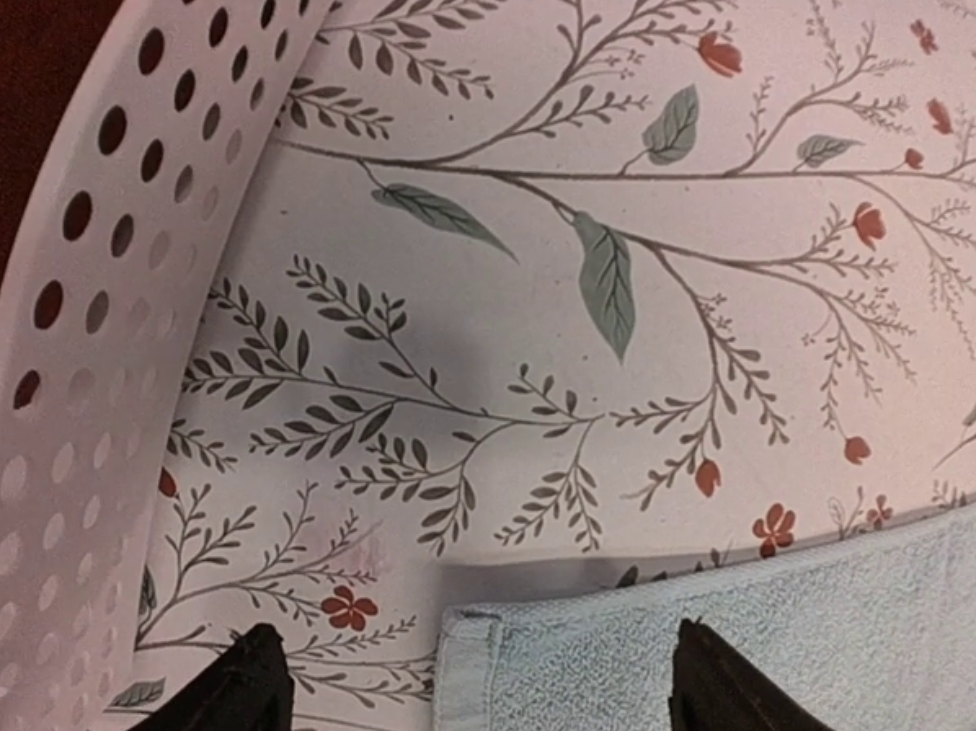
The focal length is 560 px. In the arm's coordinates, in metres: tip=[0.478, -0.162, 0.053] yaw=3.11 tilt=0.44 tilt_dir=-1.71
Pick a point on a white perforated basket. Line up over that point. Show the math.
White perforated basket: at (165, 126)
Going straight down, the gripper lands at: (471, 566)
Error right in the picture ≈ -0.058 m
Error up in the picture ≈ 0.098 m
Picture right, in the arm's axes = (cos(yaw), sin(yaw)) = (cos(3.11), sin(3.11)) = (-1.000, 0.032)
Picture up, in the arm's axes = (-sin(yaw), cos(yaw)) = (-0.032, -1.000)
Move = error right × picture right + error up × picture up = -0.058 × (-1.000, 0.032) + 0.098 × (-0.032, -1.000) = (0.055, -0.100) m
New position = tip + move = (0.478, -0.162) + (0.055, -0.100) = (0.533, -0.262) m
Distance to move = √(0.055² + (-0.100)²) = 0.114 m
Already lined up (within 0.02 m)? 0.114 ≥ 0.02, so no
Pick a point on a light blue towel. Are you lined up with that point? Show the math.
Light blue towel: at (880, 627)
Going straight down, the gripper lands at: (471, 566)
Error right in the picture ≈ 0.149 m
Error up in the picture ≈ -0.041 m
Picture right, in the arm's axes = (cos(yaw), sin(yaw)) = (cos(3.11), sin(3.11)) = (-1.000, 0.032)
Picture up, in the arm's axes = (-sin(yaw), cos(yaw)) = (-0.032, -1.000)
Move = error right × picture right + error up × picture up = 0.149 × (-1.000, 0.032) + (-0.041) × (-0.032, -1.000) = (-0.148, 0.046) m
New position = tip + move = (0.478, -0.162) + (-0.148, 0.046) = (0.330, -0.116) m
Distance to move = √((-0.148)² + 0.046²) = 0.155 m
Lined up (within 0.02 m)? 0.155 ≥ 0.02, so no
